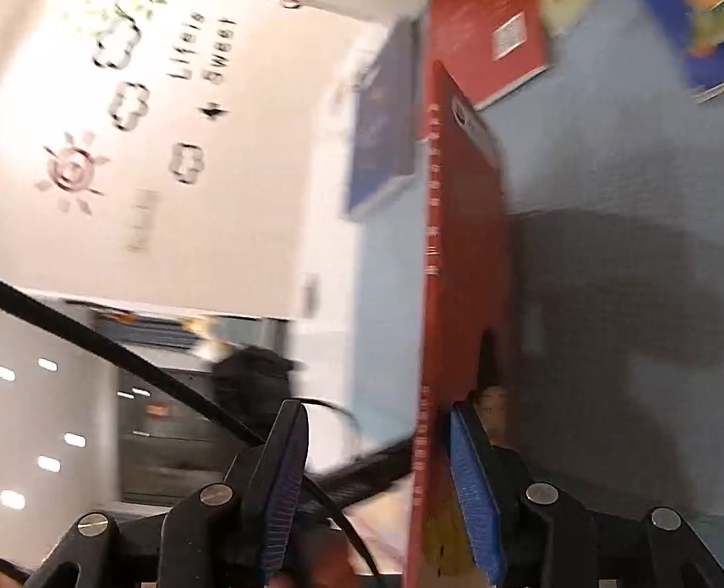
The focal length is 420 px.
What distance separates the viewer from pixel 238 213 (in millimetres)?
1718

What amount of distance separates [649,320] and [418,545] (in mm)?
132

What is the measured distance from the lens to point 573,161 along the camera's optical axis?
204 mm

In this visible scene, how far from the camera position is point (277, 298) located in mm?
1786

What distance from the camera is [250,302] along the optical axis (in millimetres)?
1758

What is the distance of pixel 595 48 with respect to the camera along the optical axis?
185 mm

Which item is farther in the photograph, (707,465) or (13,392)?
(13,392)

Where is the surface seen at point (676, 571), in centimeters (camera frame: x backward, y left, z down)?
(-4.7, -5.5, 4.8)

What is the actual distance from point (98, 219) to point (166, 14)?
3.593ft

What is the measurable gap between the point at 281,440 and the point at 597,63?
0.780ft

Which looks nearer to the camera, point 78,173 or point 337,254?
point 337,254

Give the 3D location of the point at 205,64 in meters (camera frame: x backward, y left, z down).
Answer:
(-1.689, 0.733, -1.074)

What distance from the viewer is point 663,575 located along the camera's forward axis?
0.154 feet

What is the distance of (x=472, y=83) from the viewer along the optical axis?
11.84 inches

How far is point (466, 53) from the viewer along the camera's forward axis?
1.025 ft

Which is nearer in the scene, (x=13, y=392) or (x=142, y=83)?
(x=142, y=83)

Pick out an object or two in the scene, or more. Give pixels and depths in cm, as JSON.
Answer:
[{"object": "booklet", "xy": [462, 245], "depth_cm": 14.6}]

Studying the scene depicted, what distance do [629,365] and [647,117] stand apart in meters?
0.117
